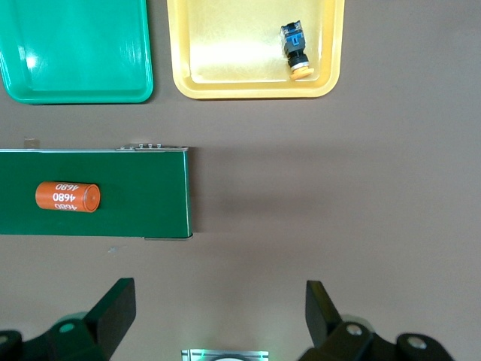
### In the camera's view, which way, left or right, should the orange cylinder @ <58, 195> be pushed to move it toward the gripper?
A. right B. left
A. right

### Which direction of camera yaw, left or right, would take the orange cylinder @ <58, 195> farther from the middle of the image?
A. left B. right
B. right

